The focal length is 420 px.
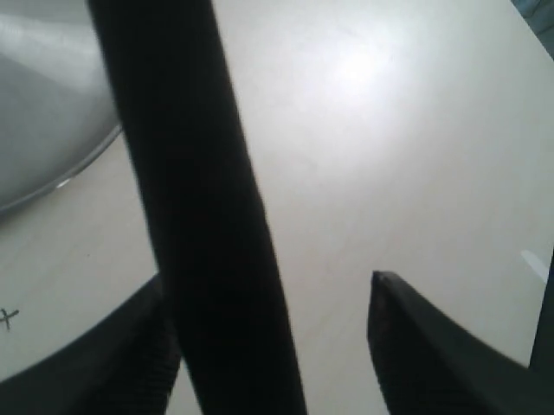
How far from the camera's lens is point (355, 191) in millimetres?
323

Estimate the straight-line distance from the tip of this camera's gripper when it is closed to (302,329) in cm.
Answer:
14.9

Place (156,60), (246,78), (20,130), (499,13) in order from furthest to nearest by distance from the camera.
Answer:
(499,13) > (246,78) > (20,130) > (156,60)

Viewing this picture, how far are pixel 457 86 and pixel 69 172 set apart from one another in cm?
40.7

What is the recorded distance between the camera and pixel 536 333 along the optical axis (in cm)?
39.3

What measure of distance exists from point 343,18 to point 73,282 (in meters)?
0.314

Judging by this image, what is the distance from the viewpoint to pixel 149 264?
22.0 cm

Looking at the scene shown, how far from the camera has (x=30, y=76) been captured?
215mm

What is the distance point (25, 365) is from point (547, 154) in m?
0.576

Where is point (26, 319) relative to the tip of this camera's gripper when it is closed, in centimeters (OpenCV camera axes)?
(-10.8, 2.4, 6.5)

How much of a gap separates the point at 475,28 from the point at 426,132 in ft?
0.742

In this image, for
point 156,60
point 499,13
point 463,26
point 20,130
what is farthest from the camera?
point 499,13

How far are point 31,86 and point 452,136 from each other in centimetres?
36.3

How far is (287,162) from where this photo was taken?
0.295m

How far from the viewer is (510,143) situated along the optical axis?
1.597ft

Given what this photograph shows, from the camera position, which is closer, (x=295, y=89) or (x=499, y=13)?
(x=295, y=89)

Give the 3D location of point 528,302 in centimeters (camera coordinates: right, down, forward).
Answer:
(23.7, 10.7, 40.3)

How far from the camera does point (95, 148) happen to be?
0.209m

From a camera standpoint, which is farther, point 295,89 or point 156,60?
point 295,89

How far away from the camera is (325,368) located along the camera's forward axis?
0.258 meters

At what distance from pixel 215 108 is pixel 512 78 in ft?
1.915

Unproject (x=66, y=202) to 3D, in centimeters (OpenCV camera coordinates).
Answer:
(-10.2, 0.7, 20.8)

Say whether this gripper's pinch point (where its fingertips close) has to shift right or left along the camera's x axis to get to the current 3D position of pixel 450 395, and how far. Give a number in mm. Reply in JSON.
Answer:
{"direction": "right", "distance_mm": 27}

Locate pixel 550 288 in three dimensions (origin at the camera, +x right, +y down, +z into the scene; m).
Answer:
(0.271, 0.099, 0.426)

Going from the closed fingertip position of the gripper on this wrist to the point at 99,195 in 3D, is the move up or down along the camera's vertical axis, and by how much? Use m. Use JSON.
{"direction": "up", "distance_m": 0.028}

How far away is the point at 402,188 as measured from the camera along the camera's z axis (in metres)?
0.355

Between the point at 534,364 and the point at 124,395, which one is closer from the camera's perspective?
the point at 124,395
